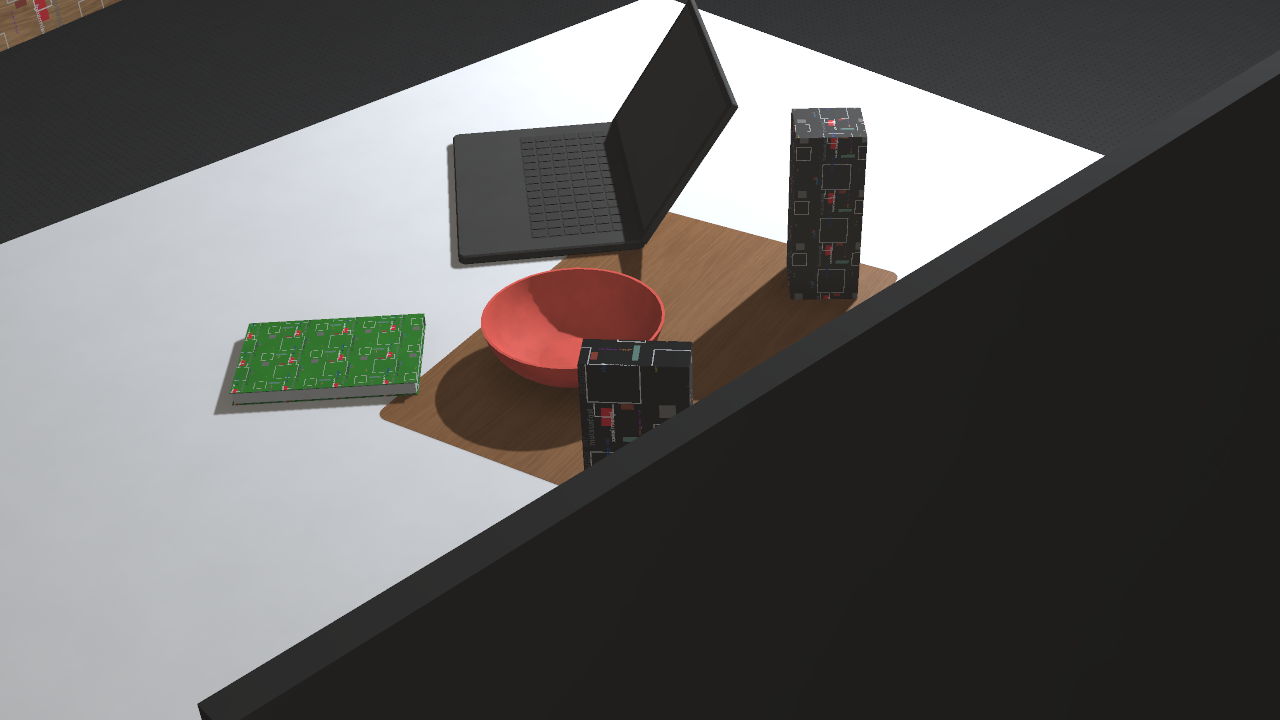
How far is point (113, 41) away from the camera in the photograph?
4160mm

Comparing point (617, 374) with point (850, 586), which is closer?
point (850, 586)

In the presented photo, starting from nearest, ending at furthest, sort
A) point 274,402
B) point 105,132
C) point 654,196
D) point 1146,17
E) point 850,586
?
point 850,586
point 274,402
point 654,196
point 105,132
point 1146,17

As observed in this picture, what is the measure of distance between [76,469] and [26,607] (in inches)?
7.38

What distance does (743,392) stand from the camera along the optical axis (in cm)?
77.5

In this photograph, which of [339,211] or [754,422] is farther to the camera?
[339,211]

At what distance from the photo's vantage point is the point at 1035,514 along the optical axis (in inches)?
42.90

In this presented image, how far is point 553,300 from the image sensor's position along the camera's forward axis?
1.593 meters

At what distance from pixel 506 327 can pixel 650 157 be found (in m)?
0.357

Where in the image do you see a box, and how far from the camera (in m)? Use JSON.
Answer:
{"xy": [825, 202], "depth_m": 1.562}

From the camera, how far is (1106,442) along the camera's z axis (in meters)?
1.129

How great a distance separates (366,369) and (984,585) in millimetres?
706

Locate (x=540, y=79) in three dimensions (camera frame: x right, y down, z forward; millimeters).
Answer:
(-142, -401, 2129)

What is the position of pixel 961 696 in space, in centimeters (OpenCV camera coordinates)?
(24.5, 25.6, 113.3)

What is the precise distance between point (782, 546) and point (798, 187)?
76.3 cm

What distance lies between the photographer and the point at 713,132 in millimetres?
1656

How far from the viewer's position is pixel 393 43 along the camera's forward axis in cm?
408.9

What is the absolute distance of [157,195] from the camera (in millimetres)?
1875

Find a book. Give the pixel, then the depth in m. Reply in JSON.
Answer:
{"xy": [330, 359], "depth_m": 1.537}
